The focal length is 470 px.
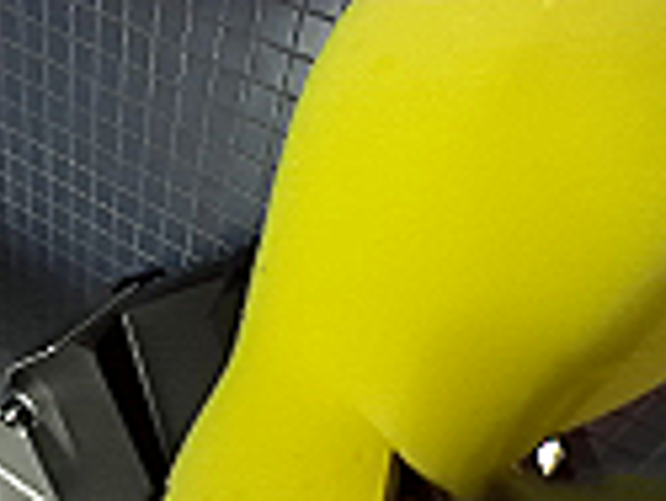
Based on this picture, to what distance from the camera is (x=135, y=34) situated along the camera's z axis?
2.186 feet

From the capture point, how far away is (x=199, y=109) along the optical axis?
666mm

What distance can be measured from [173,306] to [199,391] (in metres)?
0.096

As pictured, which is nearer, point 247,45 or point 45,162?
point 247,45

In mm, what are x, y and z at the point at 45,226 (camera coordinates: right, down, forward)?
(-559, -47, 930)

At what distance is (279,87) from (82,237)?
533 millimetres

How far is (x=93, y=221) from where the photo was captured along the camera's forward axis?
2.833 feet

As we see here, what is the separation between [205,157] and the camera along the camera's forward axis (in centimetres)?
69.4

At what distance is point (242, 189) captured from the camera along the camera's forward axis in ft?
2.258

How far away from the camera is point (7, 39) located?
0.782m

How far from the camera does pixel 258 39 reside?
58.1 centimetres

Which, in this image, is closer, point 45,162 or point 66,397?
point 66,397

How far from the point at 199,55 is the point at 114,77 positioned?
0.553 ft

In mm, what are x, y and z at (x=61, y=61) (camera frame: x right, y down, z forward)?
(-425, -297, 749)

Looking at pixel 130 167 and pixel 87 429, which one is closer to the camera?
pixel 87 429

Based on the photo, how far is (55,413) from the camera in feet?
1.923

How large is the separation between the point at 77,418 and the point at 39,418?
79mm
